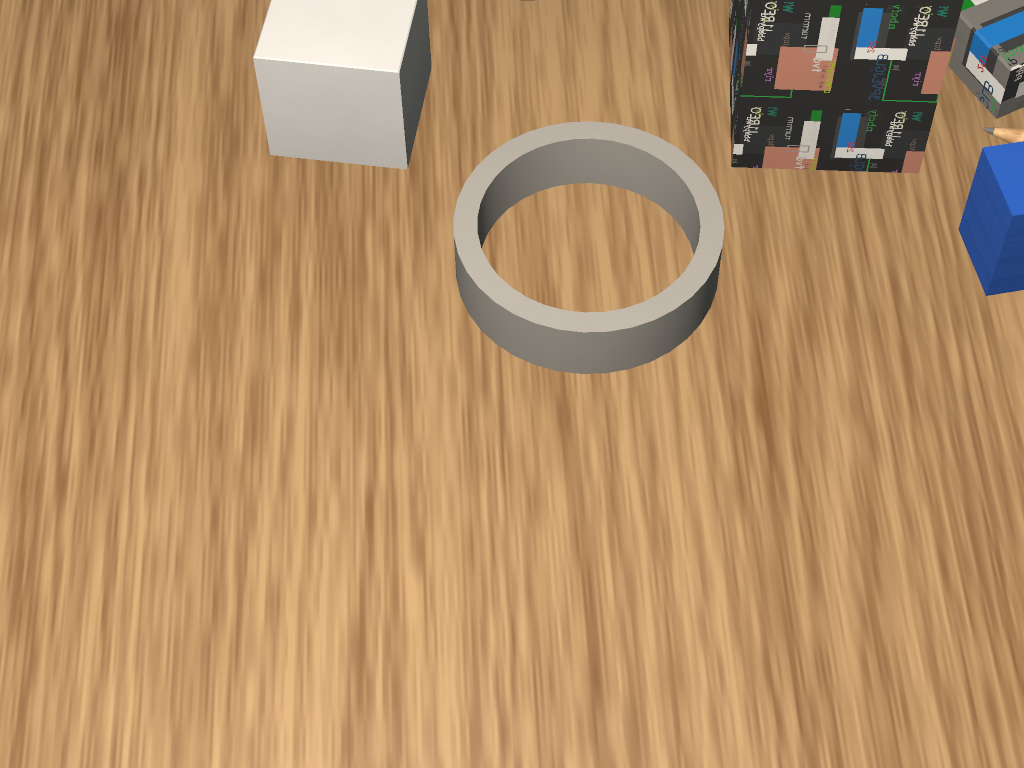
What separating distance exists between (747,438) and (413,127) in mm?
173

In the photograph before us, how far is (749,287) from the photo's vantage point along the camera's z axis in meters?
0.649

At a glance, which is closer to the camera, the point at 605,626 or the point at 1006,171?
the point at 605,626

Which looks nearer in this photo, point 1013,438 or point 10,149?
point 1013,438

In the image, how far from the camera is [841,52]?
628 millimetres

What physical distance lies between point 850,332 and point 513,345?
4.55 inches

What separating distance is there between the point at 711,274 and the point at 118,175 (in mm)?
222

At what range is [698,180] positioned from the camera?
64.5 cm

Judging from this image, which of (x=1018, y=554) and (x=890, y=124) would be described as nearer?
(x=1018, y=554)

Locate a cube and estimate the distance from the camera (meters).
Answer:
(344,79), 0.646 meters

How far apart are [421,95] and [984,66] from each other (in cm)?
20.7

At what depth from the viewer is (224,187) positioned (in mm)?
677

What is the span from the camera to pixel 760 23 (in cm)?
61.9

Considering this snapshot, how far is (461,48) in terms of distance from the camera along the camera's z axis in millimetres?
715

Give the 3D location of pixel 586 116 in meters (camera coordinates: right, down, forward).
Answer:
(0.028, -0.100, 0.695)

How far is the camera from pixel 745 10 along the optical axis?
64.0cm

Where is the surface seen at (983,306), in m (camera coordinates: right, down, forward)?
(0.163, -0.027, 0.643)

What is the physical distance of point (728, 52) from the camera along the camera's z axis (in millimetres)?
712
